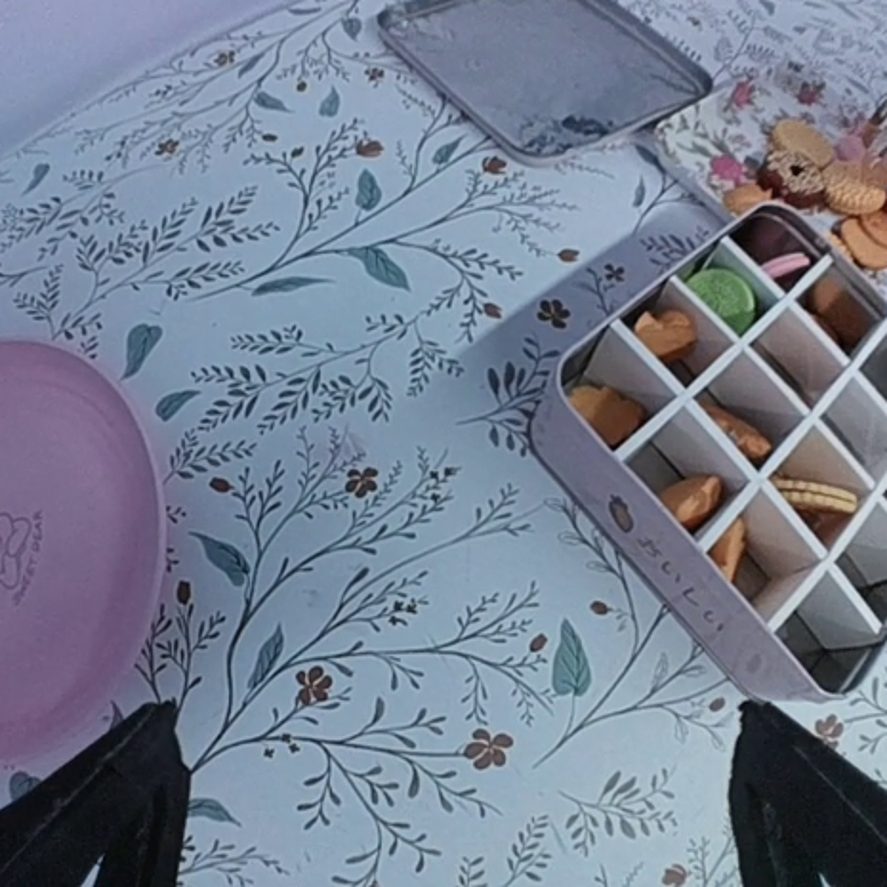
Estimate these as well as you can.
Q: does moving the pink plate located at column 10, row 510 to the golden cookie located at column 794, row 134 mean bringing it closer to the camera or farther from the camera?
A: farther
Q: The pink plate located at column 10, row 510 is the target. Which way does the metal tray located at column 548, row 65 have to move in the image to reach it, right or left?
A: left
Q: The divided box located at column 863, row 414 needs to end up where the pink plate located at column 10, row 510 is; how far left/right, up/down and forward/back should it go by the camera's axes? Report lengths in inches.
A: left: 15.9in, then down: 1.8in, then back: 0.5in
